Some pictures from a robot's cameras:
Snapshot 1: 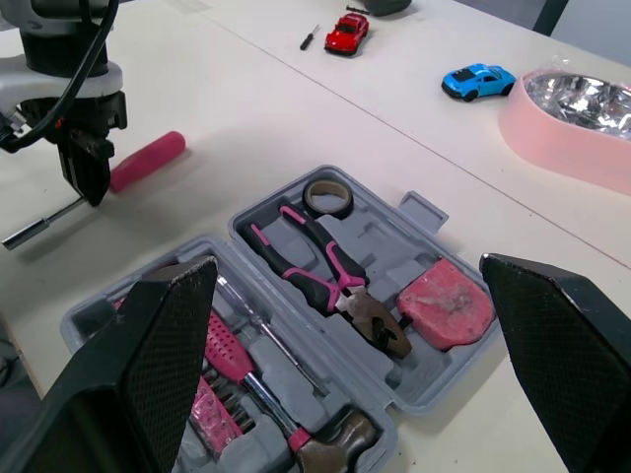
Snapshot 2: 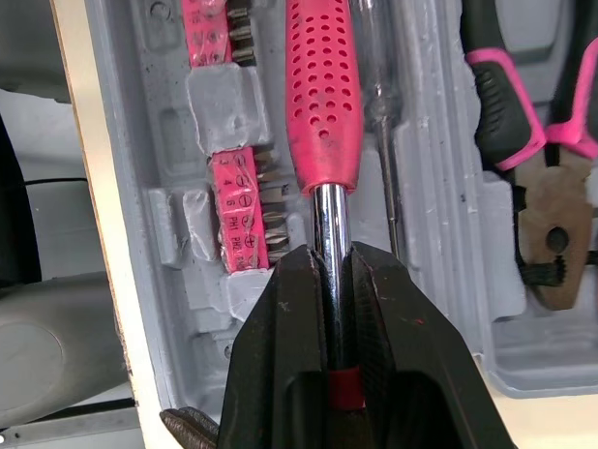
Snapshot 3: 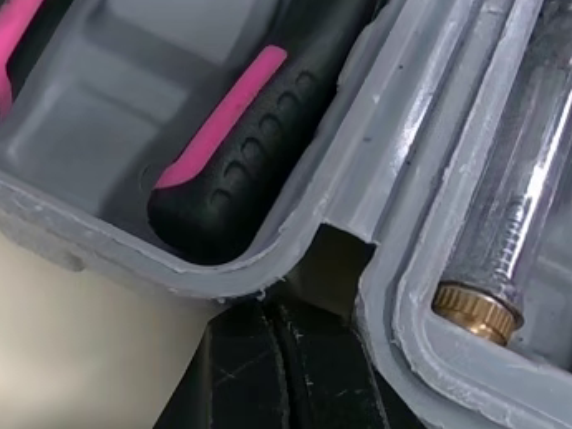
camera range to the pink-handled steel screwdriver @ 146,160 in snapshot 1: 35.2cm.
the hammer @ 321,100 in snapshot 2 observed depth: 10.3cm.
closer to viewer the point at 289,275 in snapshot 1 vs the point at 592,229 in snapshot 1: The point at 289,275 in snapshot 1.
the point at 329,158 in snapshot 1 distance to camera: 38.7cm.
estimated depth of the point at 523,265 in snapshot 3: 9.1cm.
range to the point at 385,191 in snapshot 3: 8.3cm.
